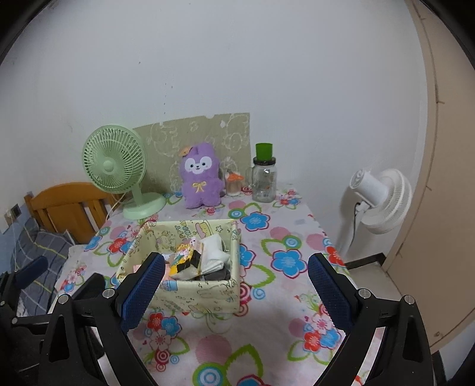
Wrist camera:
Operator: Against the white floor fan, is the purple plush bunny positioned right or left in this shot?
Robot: Left.
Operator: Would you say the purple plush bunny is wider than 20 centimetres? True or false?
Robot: False.
